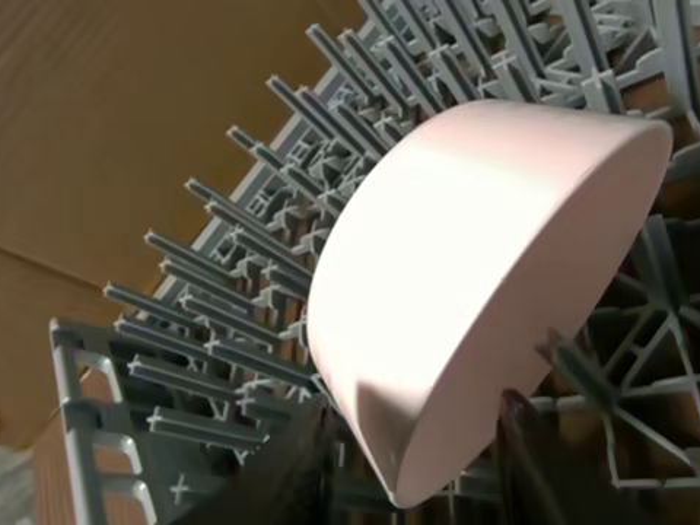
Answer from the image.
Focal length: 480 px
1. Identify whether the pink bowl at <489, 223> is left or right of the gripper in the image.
right
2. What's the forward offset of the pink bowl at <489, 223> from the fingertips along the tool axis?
about 1.0 cm
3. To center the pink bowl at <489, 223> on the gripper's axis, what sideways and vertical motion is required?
right 1.5 cm, then up 4.1 cm
